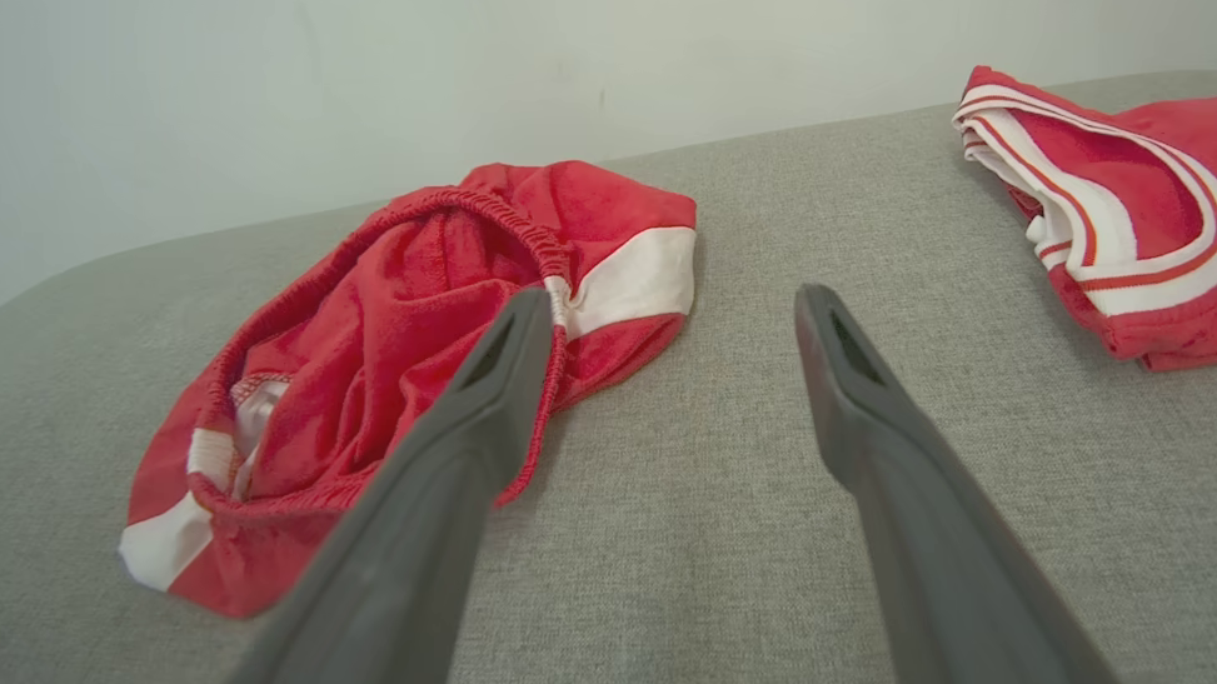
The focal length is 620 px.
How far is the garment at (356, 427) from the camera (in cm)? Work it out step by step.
Actual size ≈ 23.4 cm
Edges: (164, 589), (644, 187)
Apparent size = √((644 - 164)² + (589 - 187)²) = 626 px
Depth = focal length × actual size / apparent size = 620 × 23.4 / 626 = 23.2 cm
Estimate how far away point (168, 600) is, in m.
0.209
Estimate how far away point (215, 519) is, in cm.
20.6
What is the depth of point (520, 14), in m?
0.585
